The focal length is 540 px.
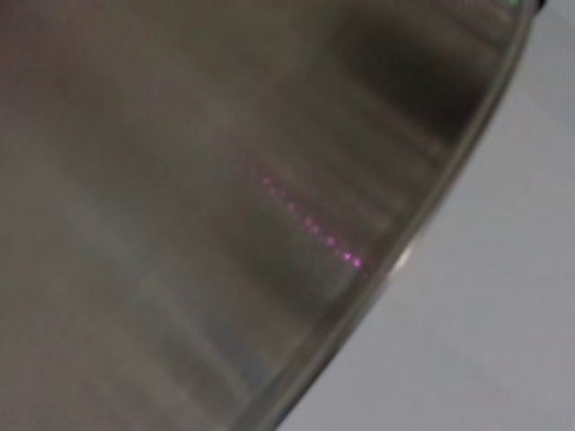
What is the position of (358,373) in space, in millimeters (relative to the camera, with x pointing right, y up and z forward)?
(56, -134, 465)

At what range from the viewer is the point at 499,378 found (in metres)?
0.469

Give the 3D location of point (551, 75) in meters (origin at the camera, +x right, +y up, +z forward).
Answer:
(0.203, 0.111, 0.433)

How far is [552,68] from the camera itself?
1.419ft

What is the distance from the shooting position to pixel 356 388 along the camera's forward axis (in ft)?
1.542

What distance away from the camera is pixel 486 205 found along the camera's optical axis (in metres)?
0.432

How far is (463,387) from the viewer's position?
0.473 meters

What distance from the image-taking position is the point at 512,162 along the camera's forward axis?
1.411 ft

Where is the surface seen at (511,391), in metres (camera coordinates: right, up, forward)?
(0.187, -0.150, 0.472)

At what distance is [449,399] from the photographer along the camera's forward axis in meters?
0.475

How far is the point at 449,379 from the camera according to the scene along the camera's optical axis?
474 mm

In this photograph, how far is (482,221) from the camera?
434 millimetres
